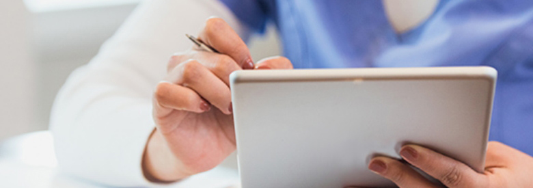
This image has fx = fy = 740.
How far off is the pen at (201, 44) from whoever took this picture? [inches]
Approx. 29.6 in.
